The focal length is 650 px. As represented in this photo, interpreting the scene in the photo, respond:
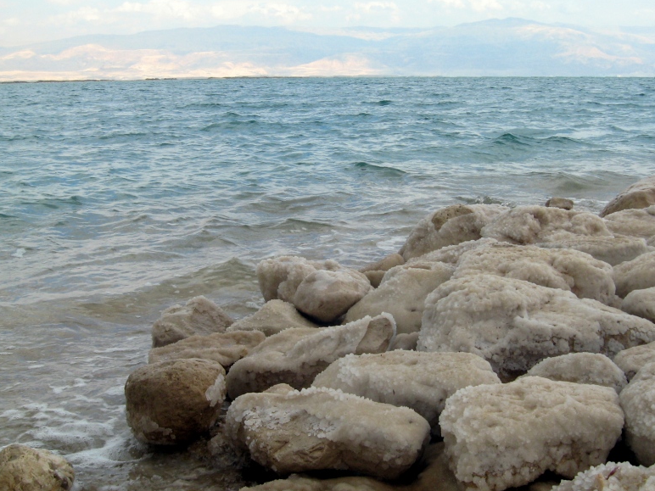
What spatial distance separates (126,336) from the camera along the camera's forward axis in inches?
184

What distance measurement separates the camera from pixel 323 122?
19.4m

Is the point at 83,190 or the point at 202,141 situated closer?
the point at 83,190

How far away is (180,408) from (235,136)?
14491 millimetres

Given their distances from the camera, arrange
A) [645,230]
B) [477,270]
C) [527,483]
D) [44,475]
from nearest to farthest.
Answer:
[527,483] → [44,475] → [477,270] → [645,230]

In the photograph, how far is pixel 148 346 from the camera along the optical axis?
446cm

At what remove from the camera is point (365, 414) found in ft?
7.91

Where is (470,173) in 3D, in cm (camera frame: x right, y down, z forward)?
(241, -122, 1094)

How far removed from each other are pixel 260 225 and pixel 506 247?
14.0ft

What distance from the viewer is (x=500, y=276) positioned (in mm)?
3452

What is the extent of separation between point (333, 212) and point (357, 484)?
20.7 feet

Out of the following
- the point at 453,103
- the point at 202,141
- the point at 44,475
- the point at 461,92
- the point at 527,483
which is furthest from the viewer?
the point at 461,92

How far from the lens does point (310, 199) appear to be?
9169 mm

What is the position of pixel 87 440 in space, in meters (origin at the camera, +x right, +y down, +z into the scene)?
(-1.16, 0.95, 3.18)

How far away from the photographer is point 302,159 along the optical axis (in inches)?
506

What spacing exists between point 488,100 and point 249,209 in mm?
22313

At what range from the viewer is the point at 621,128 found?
16.7 metres

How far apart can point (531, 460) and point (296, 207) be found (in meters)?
6.89

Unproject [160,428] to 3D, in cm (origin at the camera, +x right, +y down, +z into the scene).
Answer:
(-76, 83, 297)

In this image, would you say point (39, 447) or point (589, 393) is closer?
point (589, 393)

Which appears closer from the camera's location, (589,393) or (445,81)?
(589,393)

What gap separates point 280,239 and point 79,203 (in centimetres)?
353

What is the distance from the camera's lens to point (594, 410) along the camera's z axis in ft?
7.09
